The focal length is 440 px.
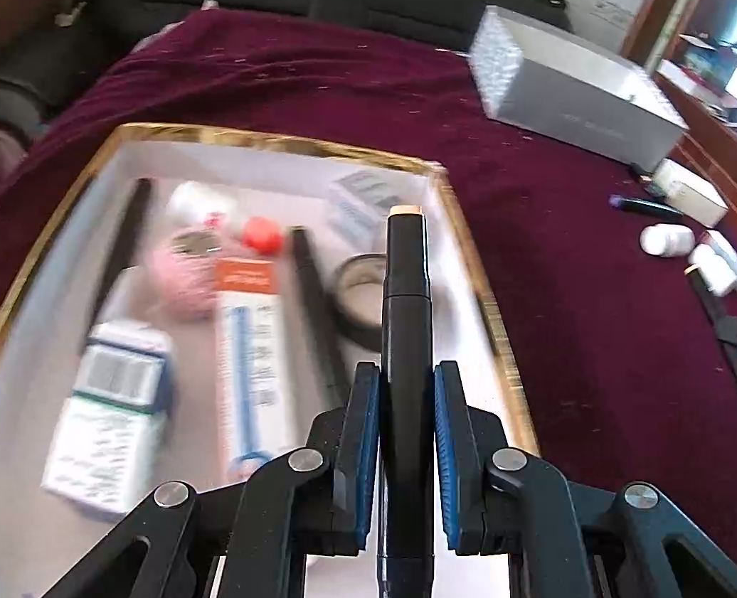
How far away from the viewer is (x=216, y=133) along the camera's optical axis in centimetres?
26.2

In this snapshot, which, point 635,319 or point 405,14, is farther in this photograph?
point 405,14

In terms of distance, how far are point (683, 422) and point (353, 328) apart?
24.3cm

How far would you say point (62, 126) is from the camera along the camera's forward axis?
0.918 feet

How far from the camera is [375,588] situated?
0.488ft

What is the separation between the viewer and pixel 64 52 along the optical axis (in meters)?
0.882

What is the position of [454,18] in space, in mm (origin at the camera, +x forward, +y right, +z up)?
(1263, 286, 968)

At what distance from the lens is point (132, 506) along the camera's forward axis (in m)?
0.120

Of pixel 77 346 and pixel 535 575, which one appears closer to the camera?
pixel 535 575

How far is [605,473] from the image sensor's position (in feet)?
0.680

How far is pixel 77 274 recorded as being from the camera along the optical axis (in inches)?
8.10

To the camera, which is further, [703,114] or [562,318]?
[703,114]

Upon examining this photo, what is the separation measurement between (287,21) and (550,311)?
576mm

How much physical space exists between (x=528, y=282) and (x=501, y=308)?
0.042 meters

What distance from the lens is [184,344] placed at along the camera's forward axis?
0.663 feet

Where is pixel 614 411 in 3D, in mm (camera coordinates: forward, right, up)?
(239, 154, -74)

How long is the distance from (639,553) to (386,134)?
1.286 feet

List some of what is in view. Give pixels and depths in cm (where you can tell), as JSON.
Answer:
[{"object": "orange-white pack", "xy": [250, 355], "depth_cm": 18.4}, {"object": "tape roll", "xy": [361, 294]}, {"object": "blue-white carton", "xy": [115, 412], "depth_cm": 13.8}]
